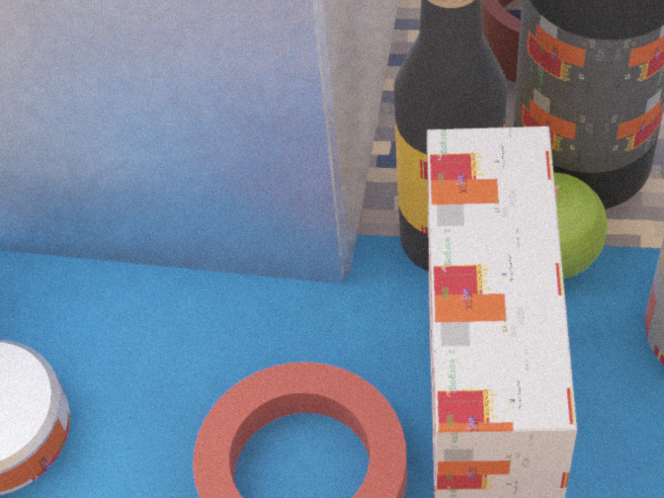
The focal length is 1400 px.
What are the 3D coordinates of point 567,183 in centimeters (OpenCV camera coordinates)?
(13.5, -3.8, 80.4)

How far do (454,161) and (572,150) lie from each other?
0.572ft

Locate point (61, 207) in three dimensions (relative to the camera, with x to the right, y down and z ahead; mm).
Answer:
(-158, -24, 820)

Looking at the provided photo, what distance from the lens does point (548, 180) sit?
2.134 ft

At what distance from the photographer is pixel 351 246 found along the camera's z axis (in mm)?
838

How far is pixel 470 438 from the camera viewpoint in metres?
0.587

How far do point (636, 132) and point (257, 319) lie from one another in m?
0.246

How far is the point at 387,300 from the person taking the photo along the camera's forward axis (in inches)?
32.83

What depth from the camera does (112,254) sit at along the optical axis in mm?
855

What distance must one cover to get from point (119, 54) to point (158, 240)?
166mm

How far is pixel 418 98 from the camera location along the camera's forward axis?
0.722 m

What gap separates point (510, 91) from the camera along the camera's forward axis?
91.7 cm

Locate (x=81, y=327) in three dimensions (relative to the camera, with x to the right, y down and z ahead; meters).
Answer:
(-0.149, 0.047, 0.837)

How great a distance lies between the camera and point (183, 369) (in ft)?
2.680

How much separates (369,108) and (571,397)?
320 millimetres

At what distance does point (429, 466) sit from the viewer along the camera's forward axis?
30.42 inches
